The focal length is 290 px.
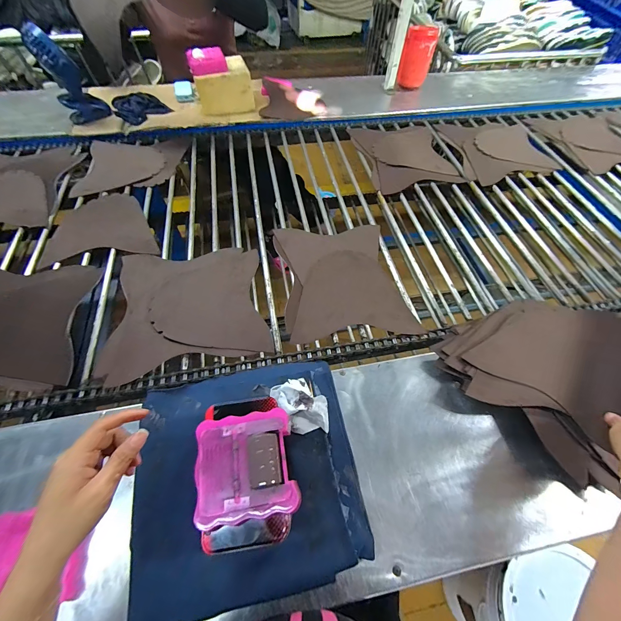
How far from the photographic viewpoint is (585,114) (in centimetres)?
110.5

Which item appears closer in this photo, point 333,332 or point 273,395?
point 273,395

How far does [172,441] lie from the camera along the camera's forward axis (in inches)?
17.07

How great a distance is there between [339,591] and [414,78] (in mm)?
1475

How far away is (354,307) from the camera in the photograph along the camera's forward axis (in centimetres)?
62.4

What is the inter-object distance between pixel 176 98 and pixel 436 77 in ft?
3.45

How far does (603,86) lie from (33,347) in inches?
85.42

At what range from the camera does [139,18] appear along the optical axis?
3.399 feet

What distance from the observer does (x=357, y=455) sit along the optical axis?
45.1cm

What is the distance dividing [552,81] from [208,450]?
183.2 centimetres

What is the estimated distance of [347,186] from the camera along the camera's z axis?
2.732 ft

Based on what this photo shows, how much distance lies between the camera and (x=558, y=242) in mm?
752

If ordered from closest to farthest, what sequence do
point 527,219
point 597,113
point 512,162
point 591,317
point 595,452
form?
point 595,452, point 591,317, point 527,219, point 512,162, point 597,113

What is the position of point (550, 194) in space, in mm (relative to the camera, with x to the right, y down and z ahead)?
(709, -342, 863)

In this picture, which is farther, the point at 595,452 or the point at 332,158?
the point at 332,158

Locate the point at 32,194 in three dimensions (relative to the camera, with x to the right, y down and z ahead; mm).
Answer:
(-717, -299, 755)

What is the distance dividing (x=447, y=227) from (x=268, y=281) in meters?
0.49

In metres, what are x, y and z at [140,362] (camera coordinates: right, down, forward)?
(-0.308, 0.094, 0.530)

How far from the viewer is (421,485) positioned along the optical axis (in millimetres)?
432

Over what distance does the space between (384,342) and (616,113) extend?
1.40 metres

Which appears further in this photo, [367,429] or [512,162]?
[512,162]

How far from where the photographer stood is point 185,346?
56.1 centimetres

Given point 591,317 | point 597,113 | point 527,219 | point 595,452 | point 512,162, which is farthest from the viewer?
point 597,113
